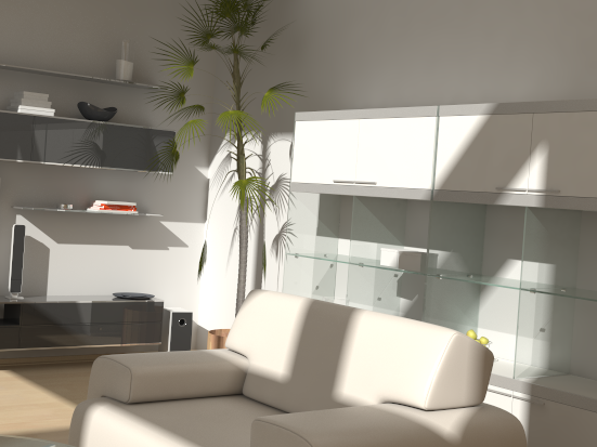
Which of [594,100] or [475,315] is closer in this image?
[594,100]

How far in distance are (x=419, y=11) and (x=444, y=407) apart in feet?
9.67

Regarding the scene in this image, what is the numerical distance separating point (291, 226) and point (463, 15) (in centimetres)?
159

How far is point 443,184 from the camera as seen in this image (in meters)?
4.72

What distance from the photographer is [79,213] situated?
6.70m

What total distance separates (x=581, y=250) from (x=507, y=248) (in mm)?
457

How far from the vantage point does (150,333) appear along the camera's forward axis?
675 cm

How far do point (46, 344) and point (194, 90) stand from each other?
7.09ft

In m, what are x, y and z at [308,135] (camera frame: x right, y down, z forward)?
(0.06, -0.52, 5.63)

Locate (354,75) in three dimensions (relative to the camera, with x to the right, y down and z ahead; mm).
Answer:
(350, -920, 5935)

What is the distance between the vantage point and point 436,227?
15.8ft

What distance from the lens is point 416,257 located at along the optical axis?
495 cm

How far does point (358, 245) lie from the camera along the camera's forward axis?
5308 millimetres

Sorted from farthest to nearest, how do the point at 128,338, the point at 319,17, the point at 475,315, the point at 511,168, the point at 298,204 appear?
the point at 128,338
the point at 319,17
the point at 298,204
the point at 475,315
the point at 511,168

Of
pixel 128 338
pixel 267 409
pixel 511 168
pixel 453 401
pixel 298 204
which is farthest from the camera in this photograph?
pixel 128 338

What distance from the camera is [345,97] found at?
6.00 m

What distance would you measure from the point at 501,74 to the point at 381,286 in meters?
1.36

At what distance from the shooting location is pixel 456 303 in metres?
4.92

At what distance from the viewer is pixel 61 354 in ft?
21.9

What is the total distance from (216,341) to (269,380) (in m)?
2.56

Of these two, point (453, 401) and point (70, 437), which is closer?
point (453, 401)

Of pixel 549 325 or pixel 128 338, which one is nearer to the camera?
pixel 549 325

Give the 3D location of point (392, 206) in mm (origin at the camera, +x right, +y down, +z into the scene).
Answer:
(536, -99, 5442)
